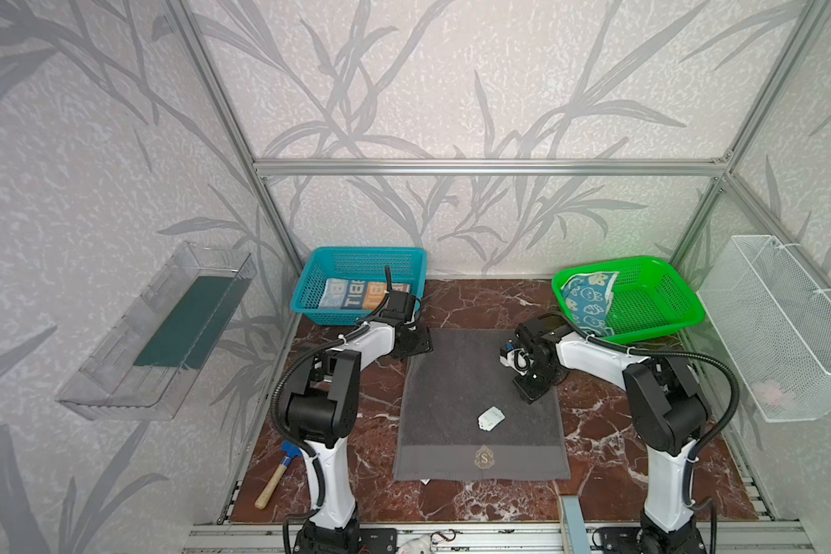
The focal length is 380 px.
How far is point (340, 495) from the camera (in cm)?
62.4
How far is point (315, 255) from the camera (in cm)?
117.5
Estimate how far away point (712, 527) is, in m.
0.750
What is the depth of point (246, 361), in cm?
97.4
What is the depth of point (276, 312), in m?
1.126
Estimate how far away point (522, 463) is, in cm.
85.6
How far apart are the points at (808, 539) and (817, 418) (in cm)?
26.4
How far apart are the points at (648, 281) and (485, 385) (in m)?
0.626
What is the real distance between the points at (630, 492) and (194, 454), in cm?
93.3
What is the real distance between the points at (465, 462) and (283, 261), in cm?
80.1
